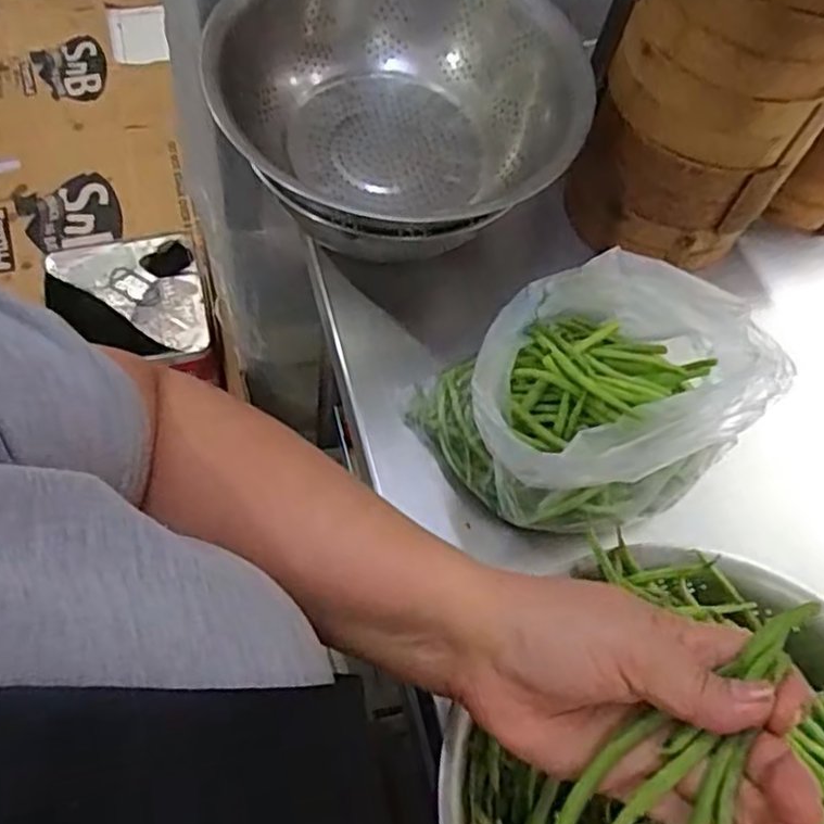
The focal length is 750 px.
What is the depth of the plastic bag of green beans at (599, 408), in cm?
45.5
